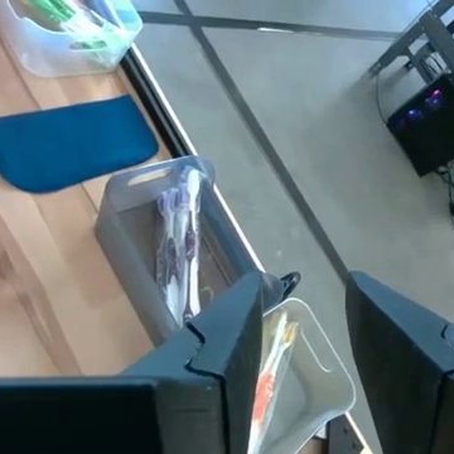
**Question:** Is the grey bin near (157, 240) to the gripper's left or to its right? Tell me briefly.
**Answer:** Left.

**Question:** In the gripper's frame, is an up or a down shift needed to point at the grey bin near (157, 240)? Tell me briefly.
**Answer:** The gripper should go down.

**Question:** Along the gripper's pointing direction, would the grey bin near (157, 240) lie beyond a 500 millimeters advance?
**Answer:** No

